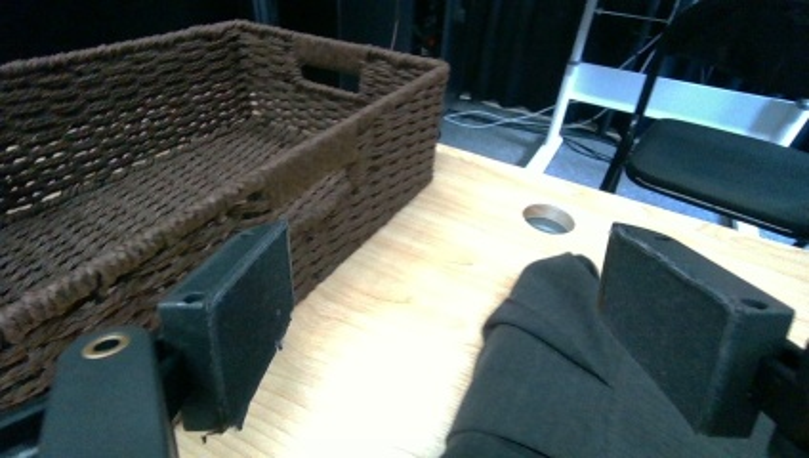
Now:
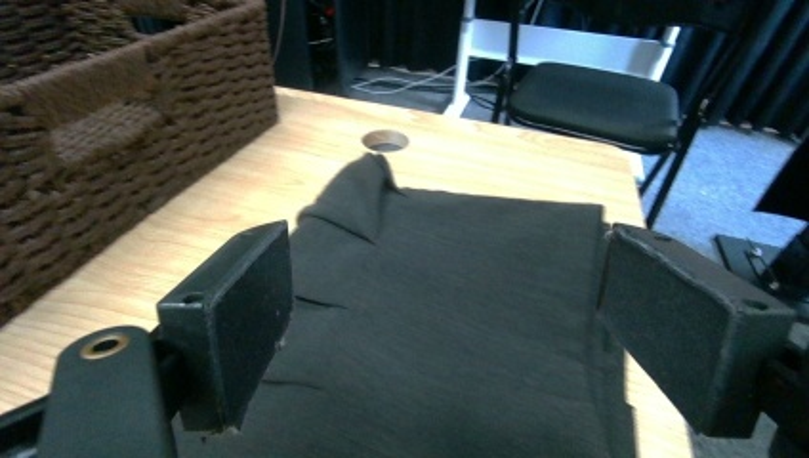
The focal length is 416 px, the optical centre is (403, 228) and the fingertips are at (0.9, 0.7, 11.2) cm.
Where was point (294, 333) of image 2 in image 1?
out of view
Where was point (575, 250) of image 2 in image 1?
out of view
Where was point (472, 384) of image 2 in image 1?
out of view
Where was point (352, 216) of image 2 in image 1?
[568, 337]
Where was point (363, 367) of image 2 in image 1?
out of view
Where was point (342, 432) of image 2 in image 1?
out of view
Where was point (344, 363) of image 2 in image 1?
out of view
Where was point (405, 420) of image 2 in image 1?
out of view
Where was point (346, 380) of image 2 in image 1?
out of view
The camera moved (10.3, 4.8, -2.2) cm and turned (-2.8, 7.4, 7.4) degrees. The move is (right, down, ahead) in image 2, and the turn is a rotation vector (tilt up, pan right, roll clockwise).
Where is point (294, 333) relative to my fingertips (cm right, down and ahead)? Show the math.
Match in image 1: out of view, so can't triangulate
Depth ~ 20.4 cm
Right of the camera = (x - centre x) * depth / focal length = (294 - 403) * 20.4 / 416 = -5.3 cm
Down from the camera = (y - centre y) * depth / focal length = (333 - 228) * 20.4 / 416 = 5.1 cm
Offset = (right, down, depth) - fingertips = (-5.3, 5.1, 20.4) - (0.9, 0.7, 11.2) = (-6.2, 4.4, 9.2) cm
Would closing now pinch that exact spot? no
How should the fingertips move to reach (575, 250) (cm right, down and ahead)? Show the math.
Match in image 1: out of view, so can't triangulate
Depth ~ 22.8 cm
Right of the camera = (x - centre x) * depth / focal length = (575 - 403) * 22.8 / 416 = 9.4 cm
Down from the camera = (y - centre y) * depth / focal length = (250 - 228) * 22.8 / 416 = 1.2 cm
Offset = (right, down, depth) - fingertips = (9.4, 1.2, 22.8) - (0.9, 0.7, 11.2) = (8.5, 0.5, 11.6) cm
Would closing now pinch that exact spot? no
